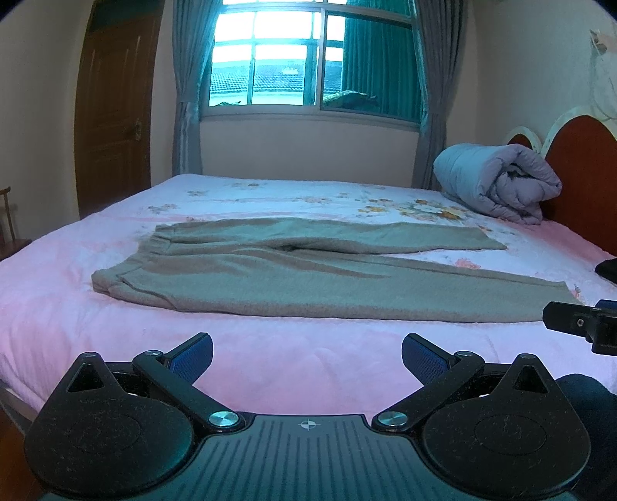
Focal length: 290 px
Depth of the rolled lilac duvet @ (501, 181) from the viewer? The distance between the lens and the rolled lilac duvet @ (501, 181) is 3.1 feet.
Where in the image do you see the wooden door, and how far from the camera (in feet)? (112, 116), 5.2 feet
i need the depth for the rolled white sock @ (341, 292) I can't spot any rolled white sock.
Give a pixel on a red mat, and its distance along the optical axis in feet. No red mat in view, so I can't say.
